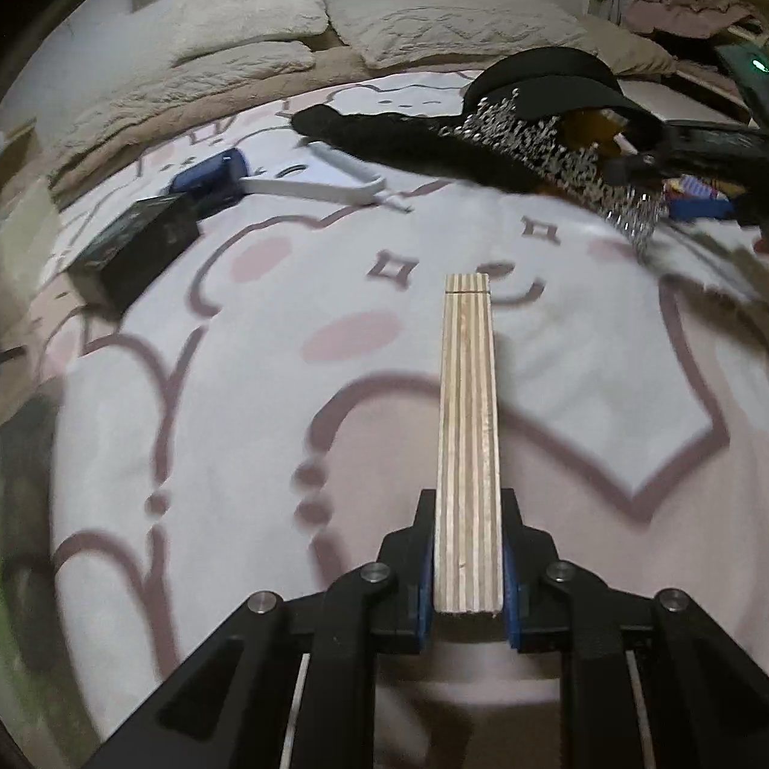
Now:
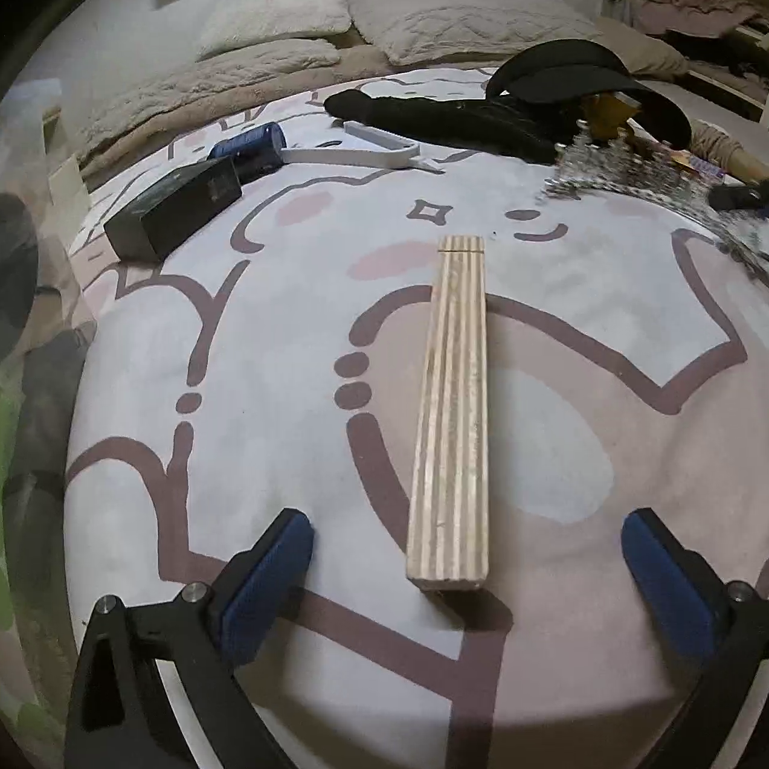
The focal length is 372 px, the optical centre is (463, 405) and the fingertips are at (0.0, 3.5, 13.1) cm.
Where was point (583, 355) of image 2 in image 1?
[553, 457]
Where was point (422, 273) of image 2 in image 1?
[383, 356]
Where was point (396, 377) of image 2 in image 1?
[357, 490]
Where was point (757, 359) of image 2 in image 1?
[739, 438]
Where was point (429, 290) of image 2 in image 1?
[390, 377]
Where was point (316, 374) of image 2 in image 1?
[277, 485]
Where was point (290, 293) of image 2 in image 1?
[247, 377]
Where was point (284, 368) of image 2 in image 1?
[244, 474]
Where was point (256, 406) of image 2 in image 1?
[220, 519]
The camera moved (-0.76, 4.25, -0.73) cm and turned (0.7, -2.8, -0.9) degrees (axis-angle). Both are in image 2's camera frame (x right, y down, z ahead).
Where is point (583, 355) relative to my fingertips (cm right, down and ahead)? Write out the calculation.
Match in image 1: (553, 457)
Lens distortion: small
Without the rotation = (553, 457) rotated by (-0.7, 2.8, 0.9) degrees = (572, 464)
Shift in y = 464 - 355 = 109 px
Pixels from centre = 464 - 405 = 59 px
Depth = (focal length × move down - pixels from centre × move ahead) / shift = (372 × 4.25 - 59 × (-0.73)) / 109 = (1581 - (-43.07)) / 109 = 1624.07 / 109 = 14.9 cm
Right of the camera ≈ 5.0 cm
Down from the camera ≈ -2.1 cm
Offset = (right, down, depth) - fingertips = (5.0, -2.1, 14.9) - (0.0, 3.5, 13.1) = (5.0, -5.6, 1.8) cm
Between the fingers? no
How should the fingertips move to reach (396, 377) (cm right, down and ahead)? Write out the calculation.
Match in image 1: (357, 490)
Lens distortion: small
Without the rotation = (357, 490) rotated by (-0.7, 2.8, 0.9) degrees = (375, 492)
Shift in y = 492 - 377 = 115 px
Pixels from centre = 492 - 405 = 87 px
Depth = (focal length × move down - pixels from centre × move ahead) / shift = (372 × 4.25 - 87 × (-0.73)) / 115 = (1581 - (-63.51)) / 115 = 1644.51 / 115 = 14.3 cm
Right of the camera = (x - centre x) × depth / focal length = (396 - 463) × 14.3 / 372 = -2.6 cm
Down from the camera = (y - centre y) × depth / focal length = (377 - 405) × 14.3 / 372 = -1.1 cm
Offset = (right, down, depth) - fingertips = (-2.6, -1.1, 14.3) - (0.0, 3.5, 13.1) = (-2.6, -4.6, 1.2) cm
Between the fingers? no
